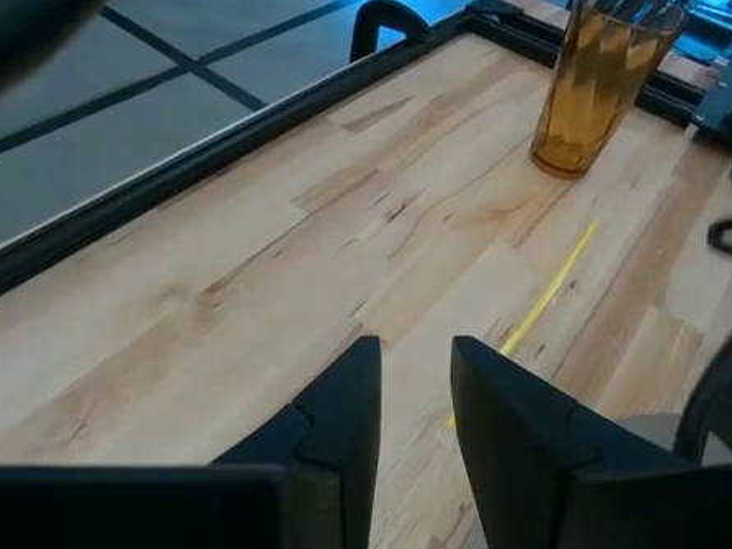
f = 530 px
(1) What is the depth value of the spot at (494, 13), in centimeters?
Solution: 73.4 centimeters
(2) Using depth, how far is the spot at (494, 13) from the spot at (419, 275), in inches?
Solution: 19.5 inches
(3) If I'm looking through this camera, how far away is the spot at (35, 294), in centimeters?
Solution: 37.6 centimeters
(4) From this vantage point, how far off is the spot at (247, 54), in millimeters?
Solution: 2306 millimeters
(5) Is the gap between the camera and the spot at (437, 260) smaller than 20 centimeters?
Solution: no
